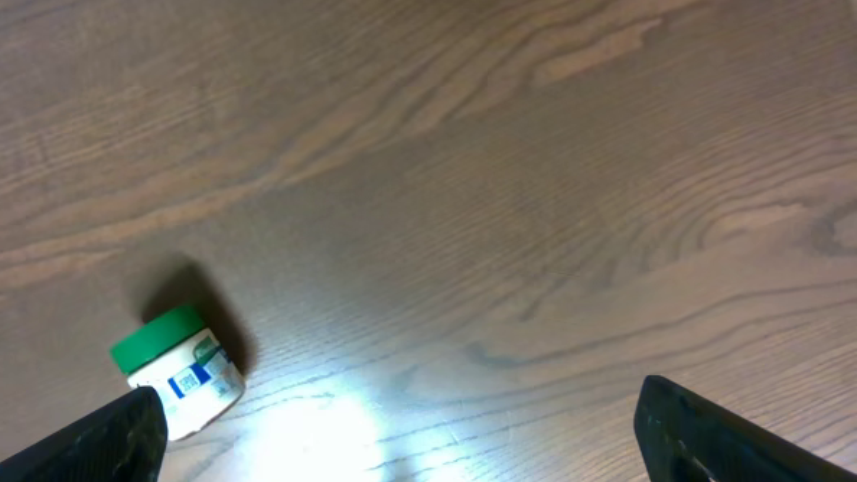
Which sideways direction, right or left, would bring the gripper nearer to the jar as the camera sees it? Left.
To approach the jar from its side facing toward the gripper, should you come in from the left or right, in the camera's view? Right.
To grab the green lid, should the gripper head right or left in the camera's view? Left.
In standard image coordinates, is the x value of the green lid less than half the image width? Yes.
